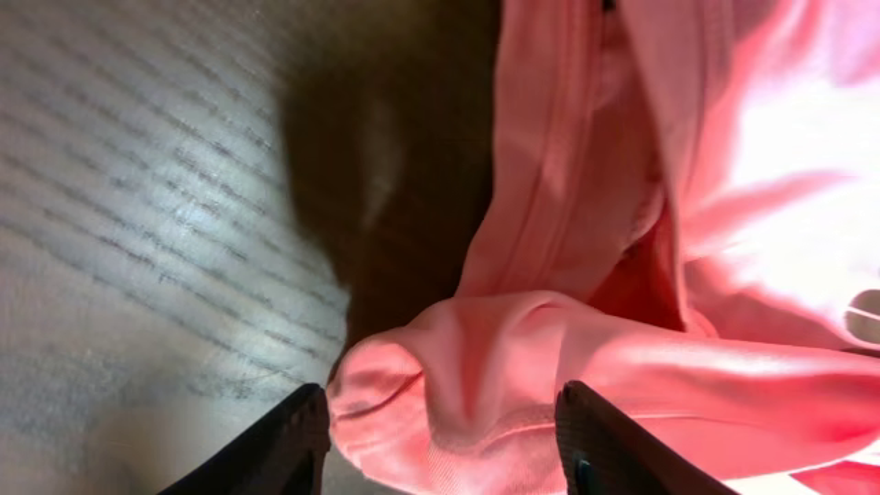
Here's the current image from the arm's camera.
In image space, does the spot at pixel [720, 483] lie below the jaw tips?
yes
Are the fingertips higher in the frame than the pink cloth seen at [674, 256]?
no
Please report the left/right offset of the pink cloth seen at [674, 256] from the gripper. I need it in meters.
0.061 m to the right
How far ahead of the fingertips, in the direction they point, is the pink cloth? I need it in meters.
0.033 m
